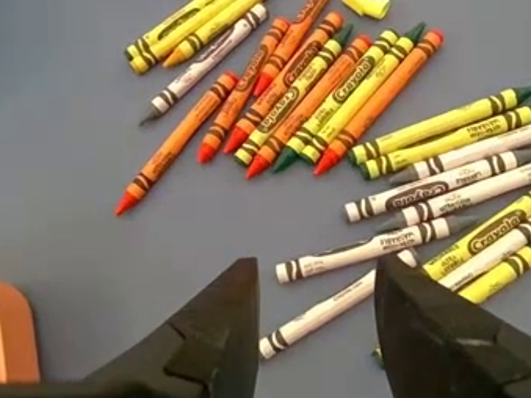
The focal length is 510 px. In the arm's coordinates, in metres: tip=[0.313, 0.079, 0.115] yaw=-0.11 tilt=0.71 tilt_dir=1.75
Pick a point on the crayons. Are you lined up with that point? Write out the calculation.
Crayons: pixel (351, 107)
Where the gripper would land if lowered vertically: (365, 327)
Gap right in the picture ≈ 0.000 m
Gap up in the picture ≈ 0.102 m
Picture right, in the arm's axes = (cos(yaw), sin(yaw)) = (cos(-0.11), sin(-0.11)) = (0.994, -0.110)
Picture up, in the arm's axes = (-sin(yaw), cos(yaw)) = (0.110, 0.994)
Move = gap right × picture right + gap up × picture up = 0.000 × (0.994, -0.110) + 0.102 × (0.110, 0.994) = (0.011, 0.101) m
New position = tip + move = (0.313, 0.079) + (0.011, 0.101) = (0.324, 0.180) m
Distance to move = √(0.011² + 0.101²) = 0.102 m
Lined up (within 0.02 m)? 0.102 ≥ 0.02, so no
